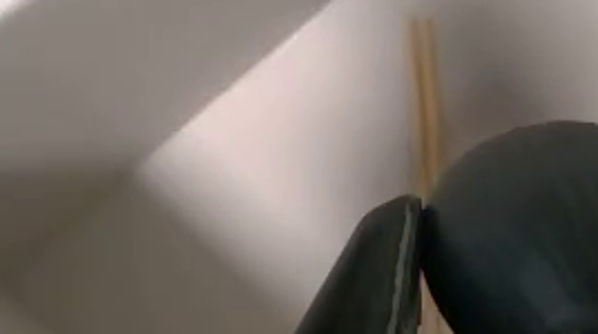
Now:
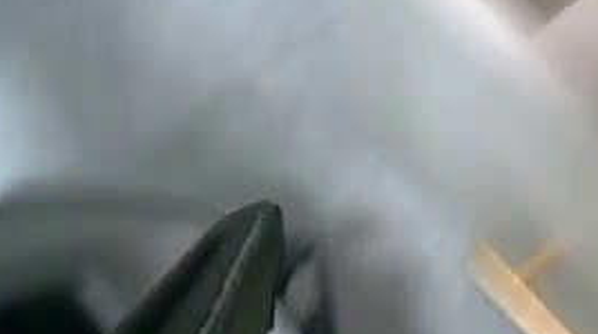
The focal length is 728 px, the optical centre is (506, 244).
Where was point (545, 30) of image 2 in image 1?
[156, 155]
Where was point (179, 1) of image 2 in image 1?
out of view
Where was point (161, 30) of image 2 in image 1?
out of view
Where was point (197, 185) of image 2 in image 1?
out of view
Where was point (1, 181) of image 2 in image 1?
out of view
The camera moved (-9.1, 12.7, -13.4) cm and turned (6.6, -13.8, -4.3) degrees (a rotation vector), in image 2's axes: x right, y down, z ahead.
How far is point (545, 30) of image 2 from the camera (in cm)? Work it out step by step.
In image 1: (156, 155)
Lens distortion: small
Corrected for the turn = (156, 155) rotated by (-6.6, 13.8, 4.3) degrees = (359, 226)
Disparity in y = 226 - 30 = 196 px
Pixels from centre = 226 - 244 = -18 px
Depth = (focal length * move down - pixels from centre * move ahead) / disparity = (728 * 12.7 - (-18) * (-13.4)) / 196 = (9245.6 - 241.2) / 196 = 9004.4 / 196 = 45.9 cm
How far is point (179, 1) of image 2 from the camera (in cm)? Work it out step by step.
In image 1: out of view, so can't triangulate
Estimated depth ≈ 90.6 cm
